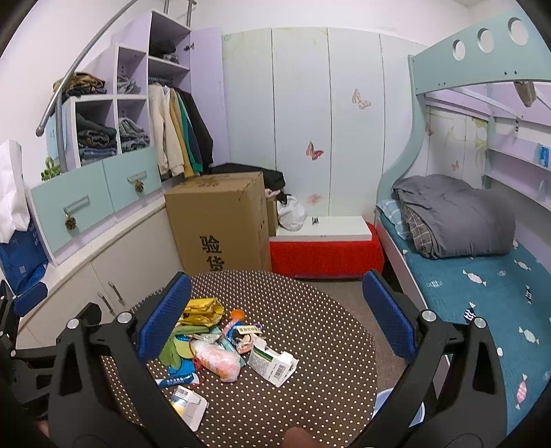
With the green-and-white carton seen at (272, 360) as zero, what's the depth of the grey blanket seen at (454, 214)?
58.9cm
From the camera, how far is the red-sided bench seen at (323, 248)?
133.0cm
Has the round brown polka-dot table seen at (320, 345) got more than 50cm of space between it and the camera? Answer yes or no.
No
